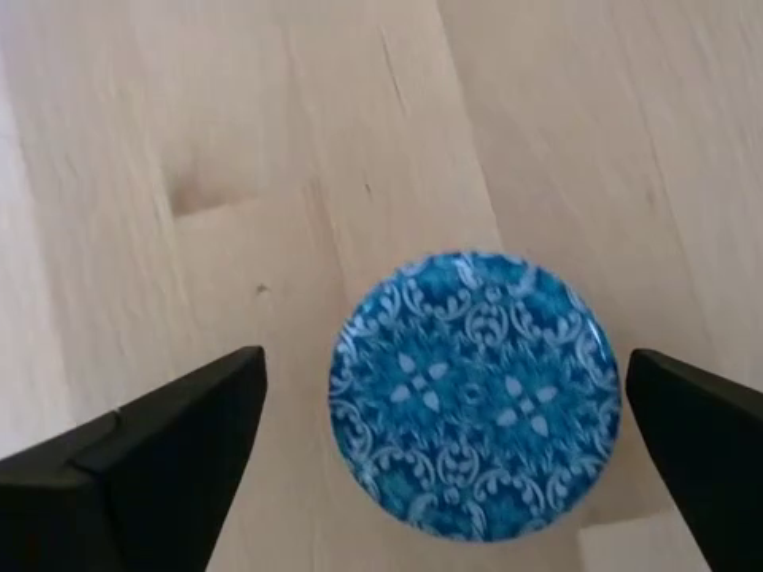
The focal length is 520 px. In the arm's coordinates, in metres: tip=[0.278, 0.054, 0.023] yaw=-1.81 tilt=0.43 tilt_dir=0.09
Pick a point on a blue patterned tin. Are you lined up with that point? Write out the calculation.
Blue patterned tin: at (474, 417)
Where the gripper would land: (455, 374)
Gap right in the image ≈ 0.004 m
Gap up in the image ≈ -0.008 m
Image right, in the arm's axes = (cos(yaw), sin(yaw)) = (cos(-1.81), sin(-1.81)) = (-0.237, -0.972)
Image up, in the arm's axes = (-sin(yaw), cos(yaw)) = (0.972, -0.237)
Move = gap right × image right + gap up × image up = 0.004 × (-0.237, -0.972) + (-0.008) × (0.972, -0.237) = (-0.009, -0.002) m
Goal = tip + move = (0.278, 0.054) + (-0.009, -0.002) = (0.269, 0.052) m
Length of the move = √((-0.009)² + (-0.002)²) = 0.009 m
Lined up (within 0.02 m)? 0.009 < 0.02, so yes
